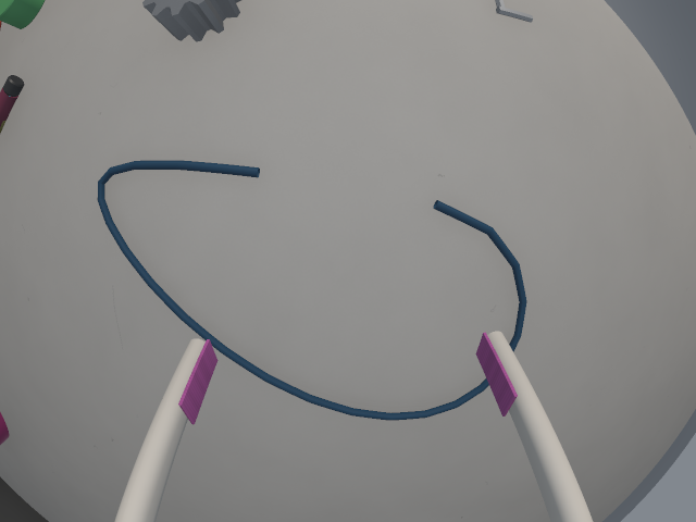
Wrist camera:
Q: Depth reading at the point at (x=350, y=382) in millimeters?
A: roughly 125 millimeters
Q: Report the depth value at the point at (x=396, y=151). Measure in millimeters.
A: roughly 107 millimeters
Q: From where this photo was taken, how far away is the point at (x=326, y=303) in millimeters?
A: roughly 117 millimeters
